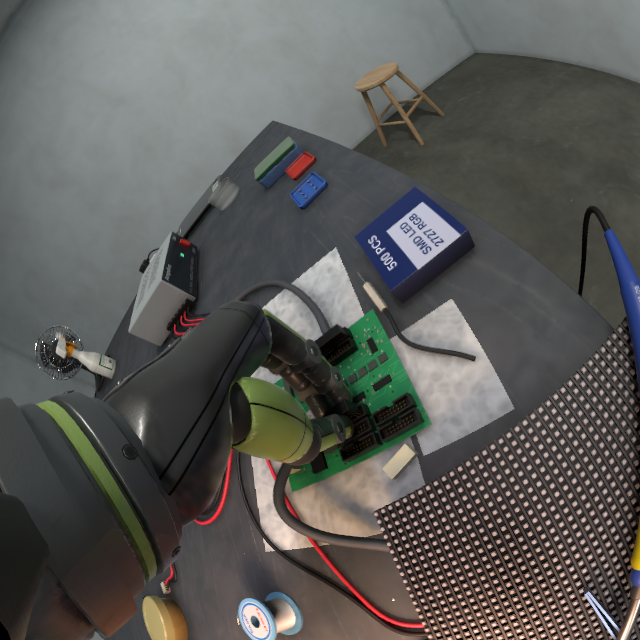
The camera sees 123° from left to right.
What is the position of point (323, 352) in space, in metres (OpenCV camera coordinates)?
(0.003, 0.025, 0.229)

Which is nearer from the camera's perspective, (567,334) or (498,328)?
(567,334)

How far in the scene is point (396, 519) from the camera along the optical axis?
13.1 centimetres

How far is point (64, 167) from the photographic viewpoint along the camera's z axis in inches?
49.75

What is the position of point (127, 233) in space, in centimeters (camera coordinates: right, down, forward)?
(-138.6, -62.3, 176.8)

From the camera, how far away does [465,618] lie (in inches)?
3.05

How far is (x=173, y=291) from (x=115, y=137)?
1.746m

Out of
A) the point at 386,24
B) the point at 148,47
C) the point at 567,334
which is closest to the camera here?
the point at 567,334

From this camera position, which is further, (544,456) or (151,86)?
(151,86)

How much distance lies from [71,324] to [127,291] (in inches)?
28.21

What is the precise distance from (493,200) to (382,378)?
1182 millimetres

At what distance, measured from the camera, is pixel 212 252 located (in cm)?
54.7

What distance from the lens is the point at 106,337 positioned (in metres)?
2.239

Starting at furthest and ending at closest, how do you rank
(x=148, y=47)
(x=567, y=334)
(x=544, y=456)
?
(x=148, y=47), (x=567, y=334), (x=544, y=456)

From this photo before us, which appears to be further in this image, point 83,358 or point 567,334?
point 83,358

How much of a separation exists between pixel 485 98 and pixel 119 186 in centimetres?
240.1

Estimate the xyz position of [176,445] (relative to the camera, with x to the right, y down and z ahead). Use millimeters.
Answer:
(-37, 32, 65)

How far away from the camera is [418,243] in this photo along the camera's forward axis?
201 mm

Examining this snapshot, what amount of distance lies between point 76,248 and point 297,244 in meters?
2.263

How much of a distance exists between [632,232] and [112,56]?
264.9 centimetres

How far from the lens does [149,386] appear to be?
7.2cm

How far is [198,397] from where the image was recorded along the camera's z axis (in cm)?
7.8

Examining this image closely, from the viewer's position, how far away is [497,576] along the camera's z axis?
8.3 centimetres
